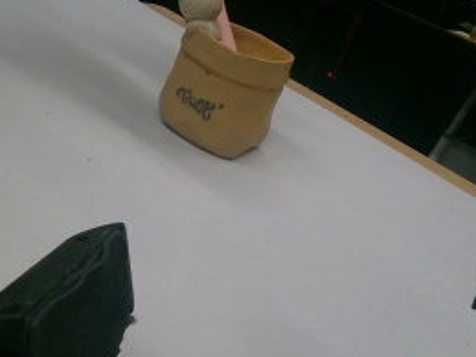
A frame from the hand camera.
> Could you estimate how far the tan sack-shaped pot at (221, 91) is from the camera? Use mm.
265
> The tan sack-shaped pot at (221, 91) width? Use mm.
74
